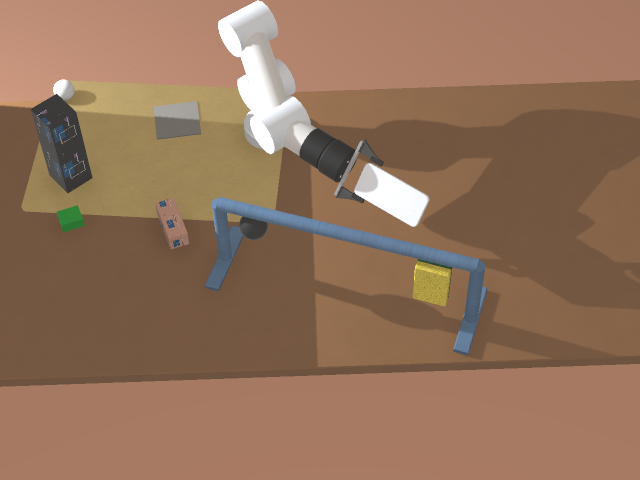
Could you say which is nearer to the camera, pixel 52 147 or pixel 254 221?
pixel 254 221

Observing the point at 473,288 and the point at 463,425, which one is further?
the point at 463,425

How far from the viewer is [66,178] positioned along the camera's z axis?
2659mm

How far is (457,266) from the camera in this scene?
233.6cm

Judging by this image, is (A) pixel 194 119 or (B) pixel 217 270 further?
(A) pixel 194 119

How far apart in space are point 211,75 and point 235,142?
1.09 meters

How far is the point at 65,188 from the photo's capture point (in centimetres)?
268.4

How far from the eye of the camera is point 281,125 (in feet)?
8.19

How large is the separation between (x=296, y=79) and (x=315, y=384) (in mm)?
1059

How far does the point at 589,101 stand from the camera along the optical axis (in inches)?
111.42

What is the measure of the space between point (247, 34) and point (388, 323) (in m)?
0.65

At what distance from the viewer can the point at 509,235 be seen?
2.61m

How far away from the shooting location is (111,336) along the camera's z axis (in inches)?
97.39

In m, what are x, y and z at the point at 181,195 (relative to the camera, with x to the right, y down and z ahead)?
(-0.293, -0.094, 2.685)

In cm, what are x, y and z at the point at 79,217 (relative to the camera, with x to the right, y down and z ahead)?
(-49.7, -4.7, 262.4)

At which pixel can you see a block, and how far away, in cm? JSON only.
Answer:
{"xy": [70, 218], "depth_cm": 262.3}

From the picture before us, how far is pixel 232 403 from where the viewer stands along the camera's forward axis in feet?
10.28

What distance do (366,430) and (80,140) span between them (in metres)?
1.02
